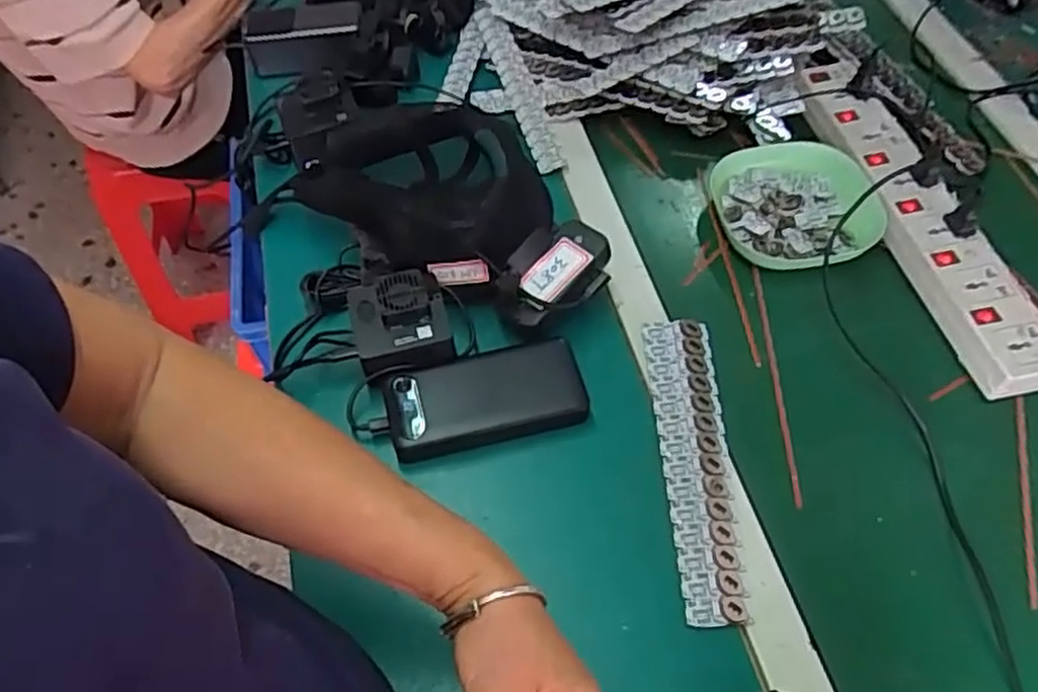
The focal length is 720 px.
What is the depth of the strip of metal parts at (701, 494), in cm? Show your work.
Opposite edges: (672, 322), (722, 629)
Real size ≈ 23.9 cm
Apparent size = sqrt((722 - 672)^2 + (629 - 322)^2) = 311 px
Depth = focal length * real size / apparent size = 720 * 23.9 / 311 = 55.3 cm
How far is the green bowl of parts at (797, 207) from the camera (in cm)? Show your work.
Opposite edges: (712, 207), (885, 207)
Real size ≈ 16.1 cm
Apparent size = 885 - 712 = 173 px
Depth = focal length * real size / apparent size = 720 * 16.1 / 173 = 67.0 cm
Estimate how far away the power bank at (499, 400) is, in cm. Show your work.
Opposite edges: (387, 424), (583, 378)
Real size ≈ 16.2 cm
Apparent size = sqrt((583 - 387)^2 + (424 - 378)^2) = 201 px
Depth = focal length * real size / apparent size = 720 * 16.2 / 201 = 58.0 cm
